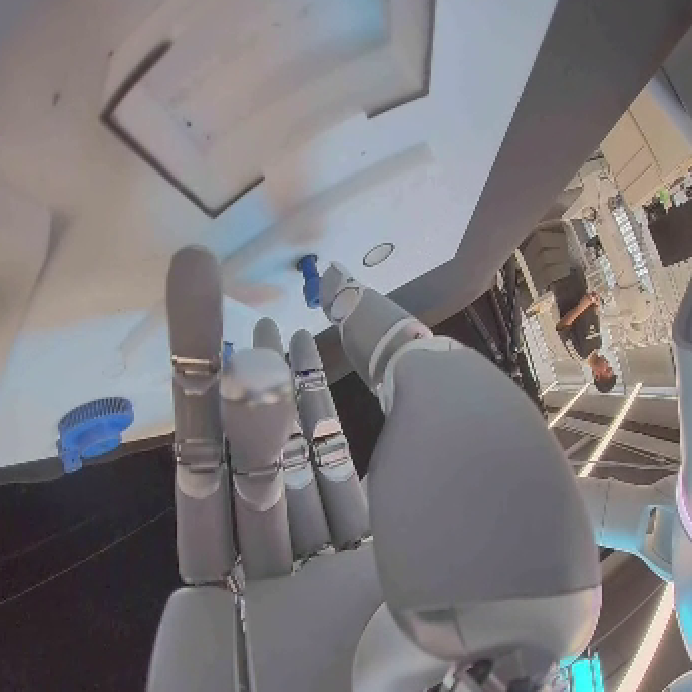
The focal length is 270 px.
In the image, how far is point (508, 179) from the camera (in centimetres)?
15.9

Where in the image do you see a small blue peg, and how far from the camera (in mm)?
(309, 277), 135 mm

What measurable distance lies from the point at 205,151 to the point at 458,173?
0.429ft

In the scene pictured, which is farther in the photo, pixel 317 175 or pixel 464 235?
pixel 464 235

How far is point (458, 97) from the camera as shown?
8.6 cm

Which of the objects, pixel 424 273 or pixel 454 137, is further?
pixel 424 273

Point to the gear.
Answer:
(97,432)

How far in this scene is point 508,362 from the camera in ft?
2.038

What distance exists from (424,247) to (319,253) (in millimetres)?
101

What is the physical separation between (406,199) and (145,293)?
5.21 inches

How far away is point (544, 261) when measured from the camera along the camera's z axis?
141.4 cm

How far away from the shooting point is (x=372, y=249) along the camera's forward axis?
0.550 ft

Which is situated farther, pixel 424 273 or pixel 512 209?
pixel 424 273

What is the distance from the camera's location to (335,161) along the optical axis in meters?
0.094

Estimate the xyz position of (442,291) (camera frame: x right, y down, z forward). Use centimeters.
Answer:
(14.0, -6.6, 38.0)

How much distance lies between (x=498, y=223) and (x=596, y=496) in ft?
1.265

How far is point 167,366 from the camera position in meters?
0.169

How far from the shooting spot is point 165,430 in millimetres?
300

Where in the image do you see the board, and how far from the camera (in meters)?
(211, 149), 0.053 meters

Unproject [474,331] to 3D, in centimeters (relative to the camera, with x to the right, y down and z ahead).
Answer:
(33.6, -3.5, 65.9)
